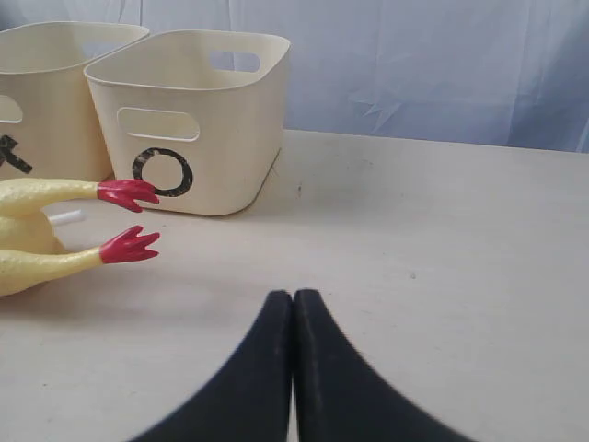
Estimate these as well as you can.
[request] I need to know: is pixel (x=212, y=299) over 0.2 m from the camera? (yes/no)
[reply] yes
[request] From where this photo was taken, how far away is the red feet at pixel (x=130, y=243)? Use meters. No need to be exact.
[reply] 0.33 m
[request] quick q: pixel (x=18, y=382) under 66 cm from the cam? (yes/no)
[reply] yes
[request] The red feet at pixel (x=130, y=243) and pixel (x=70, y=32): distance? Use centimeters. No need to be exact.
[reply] 46 cm
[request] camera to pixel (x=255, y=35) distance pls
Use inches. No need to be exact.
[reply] 24 in
